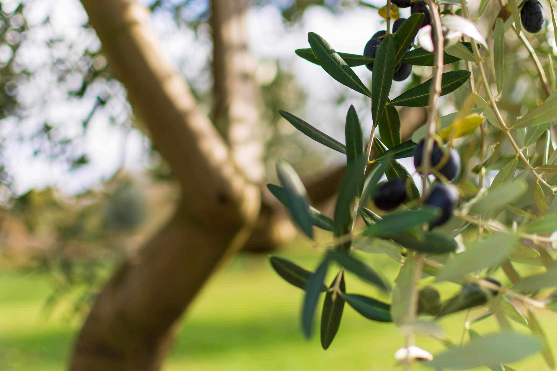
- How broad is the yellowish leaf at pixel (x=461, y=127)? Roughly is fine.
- Approximately 1 cm.
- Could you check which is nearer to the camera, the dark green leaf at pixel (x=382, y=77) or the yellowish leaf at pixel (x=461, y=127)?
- I'd say the yellowish leaf.
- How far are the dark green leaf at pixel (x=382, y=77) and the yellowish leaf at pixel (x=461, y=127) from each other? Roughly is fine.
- 9 cm or so.
